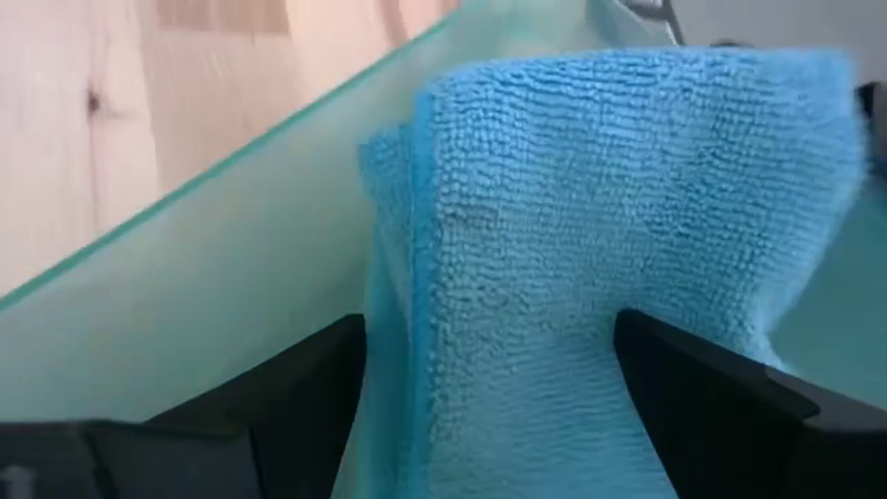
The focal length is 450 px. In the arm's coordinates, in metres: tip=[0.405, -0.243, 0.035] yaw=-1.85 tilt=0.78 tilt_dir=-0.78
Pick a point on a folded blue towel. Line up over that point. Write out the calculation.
Folded blue towel: pixel (596, 264)
Going straight down, the gripper lands at: (488, 332)
Gap right in the picture ≈ 0.014 m
Gap up in the picture ≈ 0.012 m
Picture right, in the arm's axes = (cos(yaw), sin(yaw)) = (cos(-1.85), sin(-1.85)) = (-0.276, -0.961)
Picture up, in the arm's axes = (-sin(yaw), cos(yaw)) = (0.961, -0.276)
Move = gap right * picture right + gap up * picture up = 0.014 * (-0.276, -0.961) + 0.012 * (0.961, -0.276) = (0.008, -0.017) m
Goal = tip + move = (0.405, -0.243) + (0.008, -0.017) = (0.413, -0.260) m
Distance to move = sqrt(0.008^2 + (-0.017)^2) = 0.019 m
Lined up already (within 0.02 m)? 0.019 < 0.02, so yes
